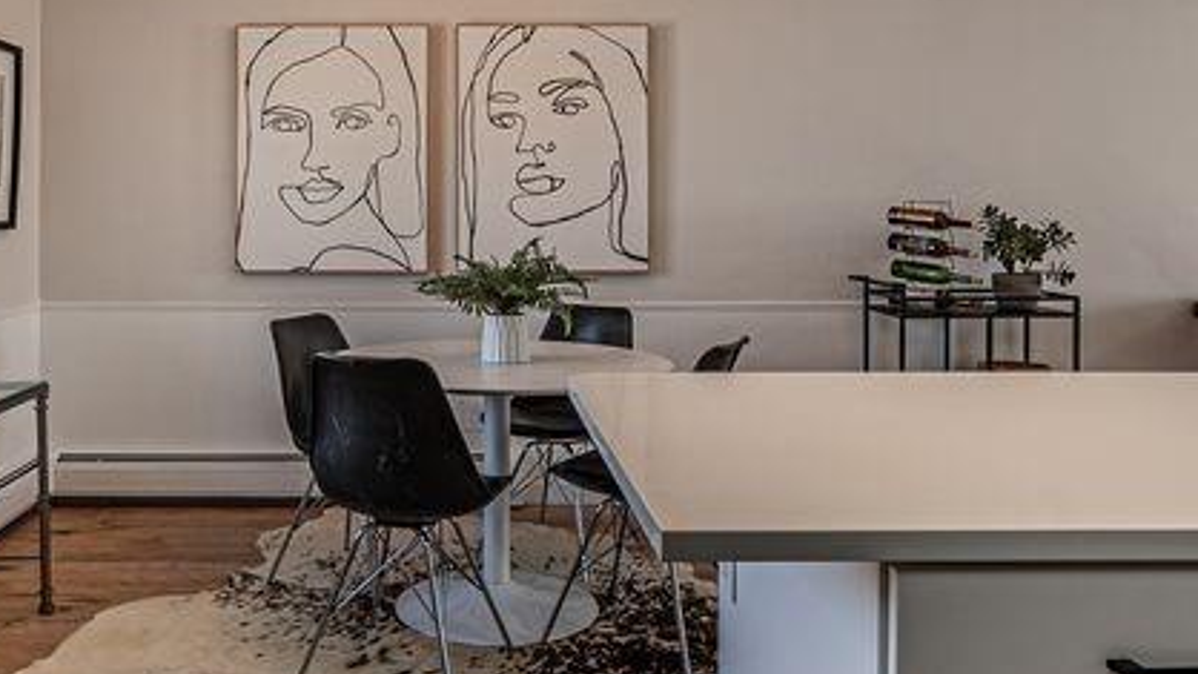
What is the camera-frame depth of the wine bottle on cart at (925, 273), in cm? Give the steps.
Opposite edges: (889, 266), (969, 281)
Actual span parallel to the image plane ~ 31.6 cm
Apparent span = sqrt((969 - 889)**2 + (281 - 266)**2) = 81 px
Focal length ~ 1030 px
Depth = focal length * actual span / apparent span = 1030 * 31.6 / 81 = 401.8 cm
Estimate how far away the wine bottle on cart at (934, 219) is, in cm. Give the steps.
Opposite edges: (886, 211), (973, 223)
Actual span parallel to the image plane ~ 35.0 cm
Apparent span = sqrt((973 - 886)**2 + (223 - 211)**2) = 88 px
Depth = focal length * actual span / apparent span = 1030 * 35.0 / 88 = 409.7 cm
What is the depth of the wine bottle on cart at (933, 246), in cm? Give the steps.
Opposite edges: (886, 240), (971, 251)
Actual span parallel to the image plane ~ 34.0 cm
Apparent span = sqrt((971 - 886)**2 + (251 - 240)**2) = 86 px
Depth = focal length * actual span / apparent span = 1030 * 34.0 / 86 = 407.2 cm
